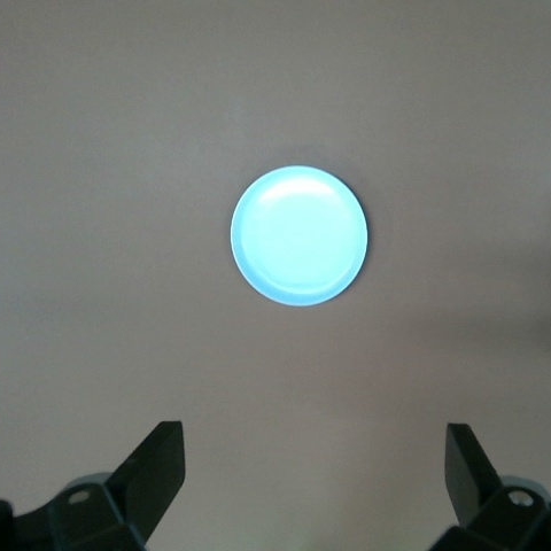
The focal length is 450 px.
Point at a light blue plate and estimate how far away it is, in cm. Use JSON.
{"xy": [299, 223], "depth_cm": 60.3}
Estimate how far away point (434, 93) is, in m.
0.565
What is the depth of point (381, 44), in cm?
56.1
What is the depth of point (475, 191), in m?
0.580
